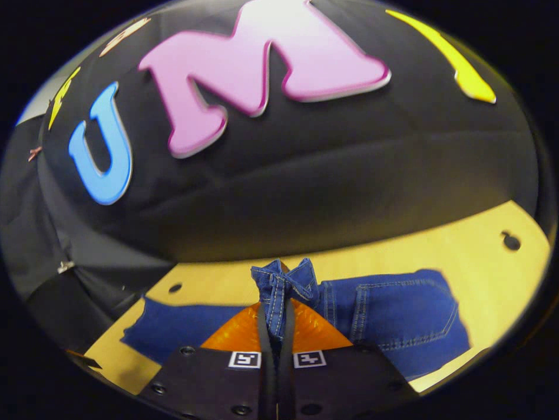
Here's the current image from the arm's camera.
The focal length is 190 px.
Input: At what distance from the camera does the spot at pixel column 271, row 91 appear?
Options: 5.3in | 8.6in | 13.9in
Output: 8.6in
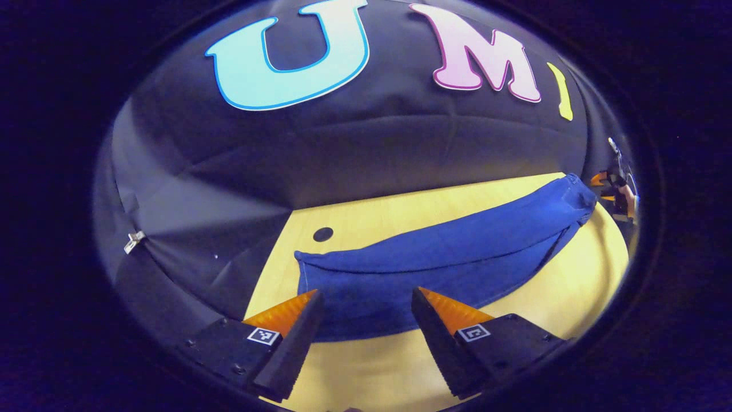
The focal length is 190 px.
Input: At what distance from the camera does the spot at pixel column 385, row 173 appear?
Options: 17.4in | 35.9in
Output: 17.4in
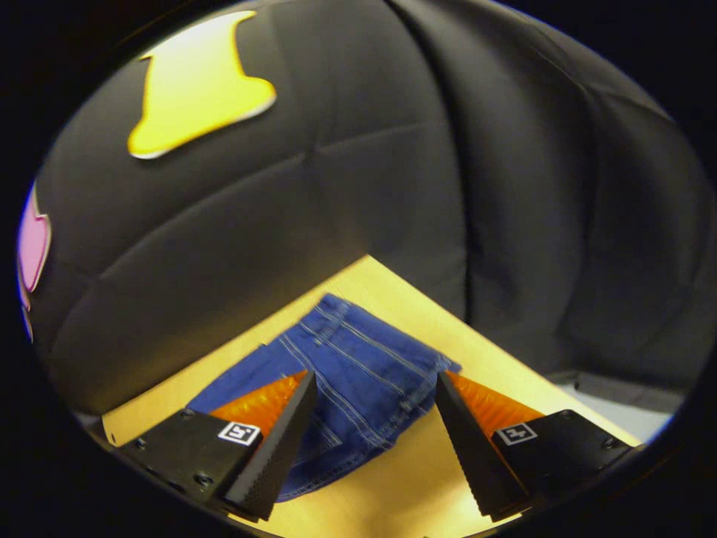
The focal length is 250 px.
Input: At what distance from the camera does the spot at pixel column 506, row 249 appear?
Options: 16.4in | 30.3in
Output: 16.4in
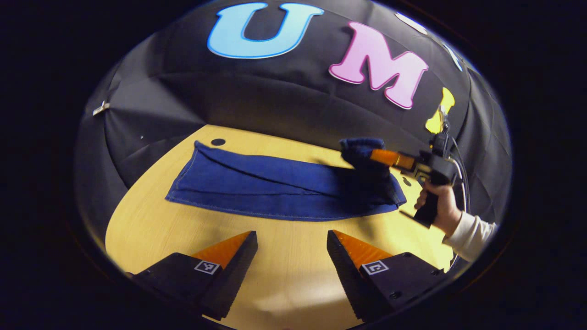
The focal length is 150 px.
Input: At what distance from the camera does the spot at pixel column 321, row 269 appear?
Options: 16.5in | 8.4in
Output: 8.4in
